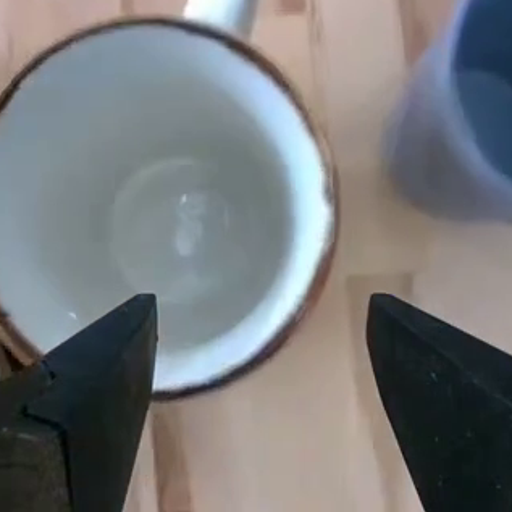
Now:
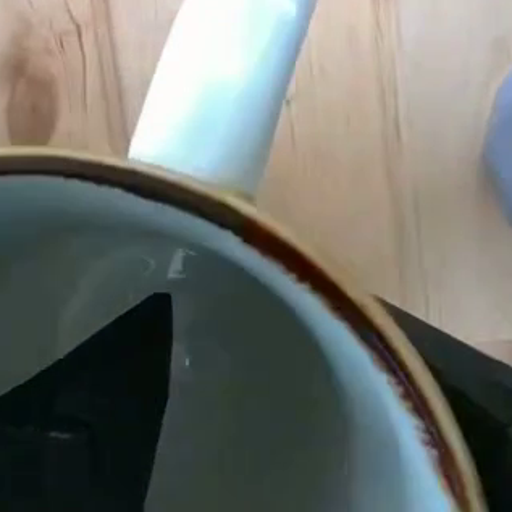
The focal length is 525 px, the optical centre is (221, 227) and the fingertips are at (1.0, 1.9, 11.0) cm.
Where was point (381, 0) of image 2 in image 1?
[316, 45]
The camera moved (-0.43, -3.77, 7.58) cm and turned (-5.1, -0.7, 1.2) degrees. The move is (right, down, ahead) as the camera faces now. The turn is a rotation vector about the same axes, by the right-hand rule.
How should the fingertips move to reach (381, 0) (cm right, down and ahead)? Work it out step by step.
In image 1: (316, 45)
Lens distortion: small
Corrected for the turn = (316, 45) rotated by (5.1, 0.7, -1.2) degrees = (322, -12)
Disparity in x = 322 - 381 = -59 px
Pixels from centre = 322 - 221 = 101 px
Depth = (focal length * move right - pixels from centre * move ahead) / disparity = (525 * (-0.43) - 101 * 7.58) / (-59) = (-225.75 - 765.58) / (-59) = -991.33 / (-59) = 16.8 cm
Right of the camera = (x - centre x) * depth / focal length = (381 - 221) * 16.8 / 525 = 5.1 cm
Down from the camera = (y - centre y) * depth / focal length = (0 - 227) * 16.8 / 525 = -7.3 cm
From the fingertips = (right, down, depth) - fingertips = (5.1, -7.3, 16.8) - (1.0, 1.9, 11.0) = (4.1, -9.2, 5.8) cm
If I closed now, would that point be between the fingertips? no
